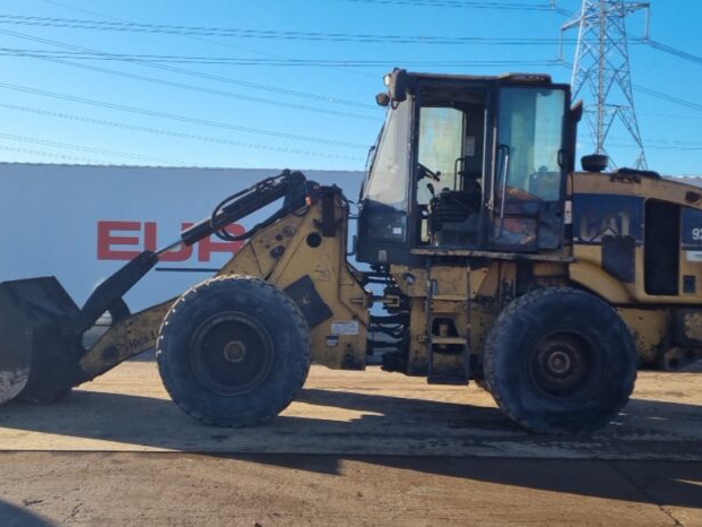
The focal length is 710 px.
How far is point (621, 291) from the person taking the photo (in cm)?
636

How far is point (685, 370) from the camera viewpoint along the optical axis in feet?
32.3

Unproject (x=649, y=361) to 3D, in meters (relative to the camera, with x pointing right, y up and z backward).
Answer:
(2.69, -0.88, -6.47)

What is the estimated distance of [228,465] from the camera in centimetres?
502

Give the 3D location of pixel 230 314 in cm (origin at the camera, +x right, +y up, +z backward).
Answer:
(-101, -43, -594)

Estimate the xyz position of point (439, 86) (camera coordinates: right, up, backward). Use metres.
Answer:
(0.77, 1.54, -6.21)

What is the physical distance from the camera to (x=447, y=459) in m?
5.26

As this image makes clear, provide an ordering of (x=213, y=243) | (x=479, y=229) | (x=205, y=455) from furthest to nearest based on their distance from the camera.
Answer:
1. (x=213, y=243)
2. (x=479, y=229)
3. (x=205, y=455)

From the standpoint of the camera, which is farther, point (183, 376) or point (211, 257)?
point (211, 257)

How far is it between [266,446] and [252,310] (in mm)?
1120

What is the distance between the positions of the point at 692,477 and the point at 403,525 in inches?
89.7

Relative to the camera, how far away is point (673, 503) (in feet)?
14.7

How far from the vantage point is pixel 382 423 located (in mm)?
6315

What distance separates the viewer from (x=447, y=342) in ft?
20.2

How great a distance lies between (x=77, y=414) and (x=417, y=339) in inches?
122

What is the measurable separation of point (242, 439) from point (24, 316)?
232 cm

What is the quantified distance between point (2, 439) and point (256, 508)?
2510 mm

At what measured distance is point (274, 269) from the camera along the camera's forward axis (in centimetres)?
648

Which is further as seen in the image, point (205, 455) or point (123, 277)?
point (123, 277)

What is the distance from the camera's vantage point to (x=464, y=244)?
20.7 feet

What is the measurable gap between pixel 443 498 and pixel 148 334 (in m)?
3.18

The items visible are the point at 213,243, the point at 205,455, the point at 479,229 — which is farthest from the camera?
the point at 213,243
